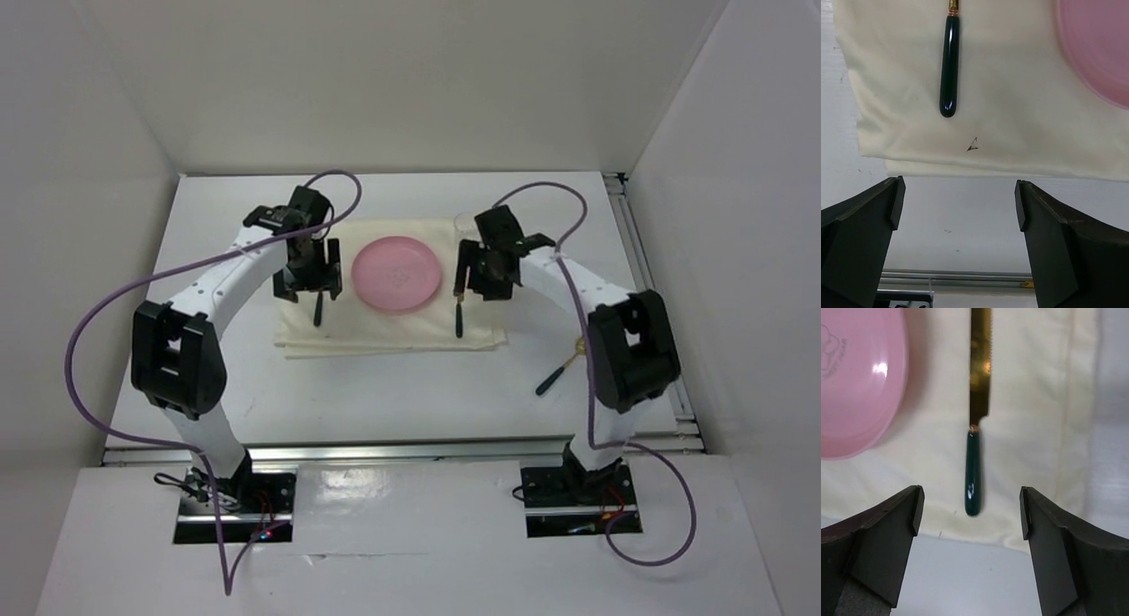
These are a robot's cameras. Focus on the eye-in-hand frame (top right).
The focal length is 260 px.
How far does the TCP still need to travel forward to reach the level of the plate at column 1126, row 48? Roughly 0.124 meters
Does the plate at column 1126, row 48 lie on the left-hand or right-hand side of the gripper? Right
